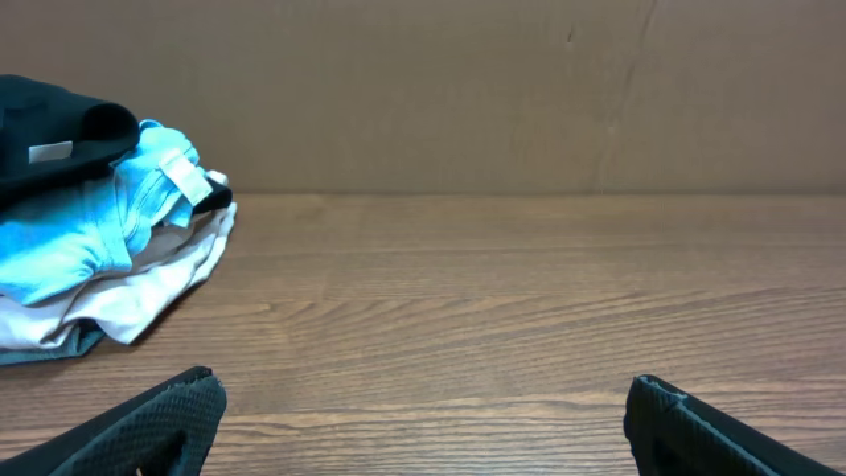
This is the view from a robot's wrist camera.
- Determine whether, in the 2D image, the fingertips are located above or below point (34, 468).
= above
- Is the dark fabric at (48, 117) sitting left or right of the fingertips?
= left
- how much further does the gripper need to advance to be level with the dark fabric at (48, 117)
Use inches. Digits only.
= 10
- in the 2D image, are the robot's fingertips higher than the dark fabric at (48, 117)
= no
